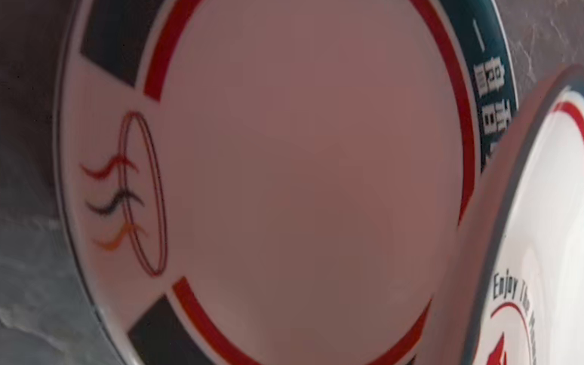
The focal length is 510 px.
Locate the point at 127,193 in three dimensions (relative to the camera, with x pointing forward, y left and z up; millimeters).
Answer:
(144, 41, -4)

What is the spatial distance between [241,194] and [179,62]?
1.65 inches

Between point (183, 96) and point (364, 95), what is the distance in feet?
0.249

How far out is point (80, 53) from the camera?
0.130 metres

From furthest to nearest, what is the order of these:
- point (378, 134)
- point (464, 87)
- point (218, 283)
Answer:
1. point (464, 87)
2. point (378, 134)
3. point (218, 283)

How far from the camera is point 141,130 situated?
0.150m

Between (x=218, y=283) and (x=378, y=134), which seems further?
(x=378, y=134)

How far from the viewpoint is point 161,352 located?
14.2 cm

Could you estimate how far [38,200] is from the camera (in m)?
0.154

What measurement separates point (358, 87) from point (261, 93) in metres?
0.044

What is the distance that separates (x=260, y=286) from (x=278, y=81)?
0.067 meters

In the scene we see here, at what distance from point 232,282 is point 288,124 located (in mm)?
56

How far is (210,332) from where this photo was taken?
0.161 m

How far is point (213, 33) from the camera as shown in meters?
0.168

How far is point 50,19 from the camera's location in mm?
157

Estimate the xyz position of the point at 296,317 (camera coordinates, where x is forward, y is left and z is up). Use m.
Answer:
(0.189, -0.002, -0.048)

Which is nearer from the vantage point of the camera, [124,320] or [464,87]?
[124,320]

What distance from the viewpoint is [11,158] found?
5.93 inches

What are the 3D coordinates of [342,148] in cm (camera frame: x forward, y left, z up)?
(20.4, -2.1, 1.1)

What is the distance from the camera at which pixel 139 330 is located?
13.8 centimetres

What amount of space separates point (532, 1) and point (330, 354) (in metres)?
0.235

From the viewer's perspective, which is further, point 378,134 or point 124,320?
point 378,134

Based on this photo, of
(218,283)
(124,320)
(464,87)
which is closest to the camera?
(124,320)
